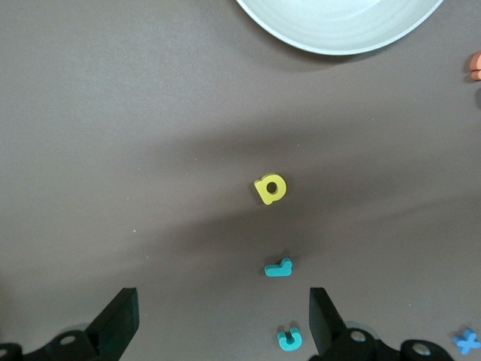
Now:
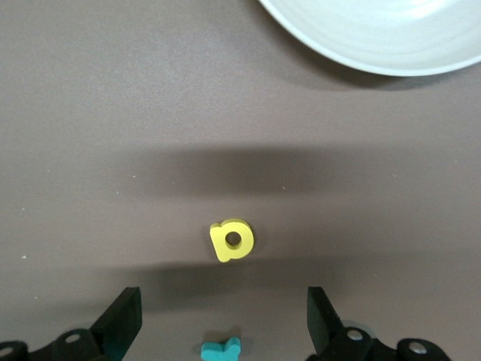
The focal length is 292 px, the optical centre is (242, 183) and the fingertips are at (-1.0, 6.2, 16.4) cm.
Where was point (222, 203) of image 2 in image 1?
[258, 164]
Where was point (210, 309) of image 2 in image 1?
[264, 240]
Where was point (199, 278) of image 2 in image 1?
[253, 220]
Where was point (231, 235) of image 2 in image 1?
[270, 185]
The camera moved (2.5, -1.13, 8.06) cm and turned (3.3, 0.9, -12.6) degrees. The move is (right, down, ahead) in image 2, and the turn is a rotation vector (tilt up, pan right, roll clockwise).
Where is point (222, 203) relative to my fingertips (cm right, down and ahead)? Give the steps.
Match in image 1: (258, 164)
Lens distortion: small
Corrected for the turn = (258, 164) rotated by (-3.3, -0.9, 12.6) degrees = (255, 184)
Parallax in x = 255 - 222 = 33 px
Pixels from centre = 255 - 242 = 13 px
Depth = (focal length * move right - pixels from centre * move ahead) / parallax = (292 * 2.5 - 13 * 8.06) / 33 = (730 - 104.78) / 33 = 625.22 / 33 = 18.9 cm
Right of the camera = (x - centre x) * depth / focal length = (222 - 242) * 18.9 / 292 = -1.3 cm
Down from the camera = (y - centre y) * depth / focal length = (203 - 183) * 18.9 / 292 = 1.3 cm
From the fingertips = (right, down, depth) - fingertips = (-1.3, 1.3, 18.9) - (-1.0, 6.2, 16.4) = (-0.3, -4.9, 2.5) cm
Between the fingers? no
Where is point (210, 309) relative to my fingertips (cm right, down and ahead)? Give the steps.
Match in image 1: (264, 240)
Lens distortion: small
Corrected for the turn = (264, 240) rotated by (-3.3, -0.9, 12.6) degrees = (245, 260)
Parallax in y = 260 - 309 = -49 px
Pixels from centre = 260 - 183 = 77 px
Depth = (focal length * move down - pixels from centre * move ahead) / parallax = (292 * (-1.13) - 77 * 8.06) / (-49) = (-329.96 - 620.62) / (-49) = -950.58 / (-49) = 19.4 cm
Right of the camera = (x - centre x) * depth / focal length = (210 - 242) * 19.4 / 292 = -2.1 cm
Down from the camera = (y - centre y) * depth / focal length = (309 - 183) * 19.4 / 292 = 8.4 cm
From the fingertips = (right, down, depth) - fingertips = (-2.1, 8.4, 19.4) - (-1.0, 6.2, 16.4) = (-1.1, 2.2, 3.0) cm
Between the fingers? no
